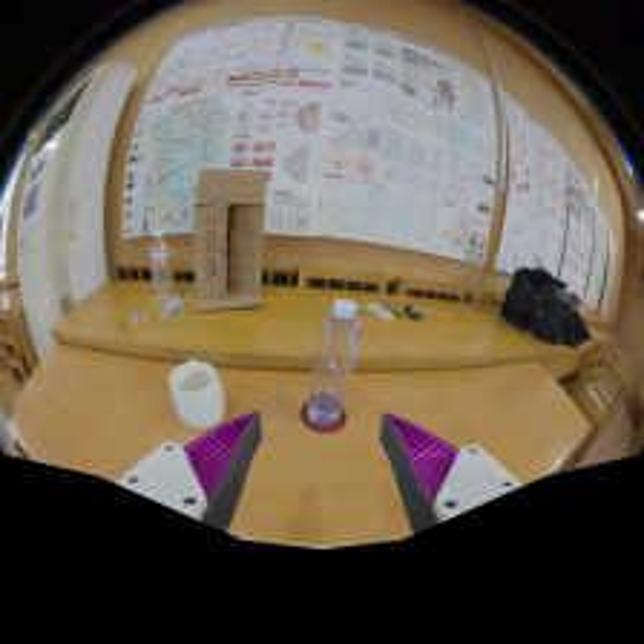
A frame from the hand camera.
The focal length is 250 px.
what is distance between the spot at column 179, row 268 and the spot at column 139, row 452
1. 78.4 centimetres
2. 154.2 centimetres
1
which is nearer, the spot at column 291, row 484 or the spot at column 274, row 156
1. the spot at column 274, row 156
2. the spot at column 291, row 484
2
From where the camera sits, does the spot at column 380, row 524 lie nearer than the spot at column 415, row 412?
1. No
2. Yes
2
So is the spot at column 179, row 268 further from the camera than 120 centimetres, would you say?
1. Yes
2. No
2
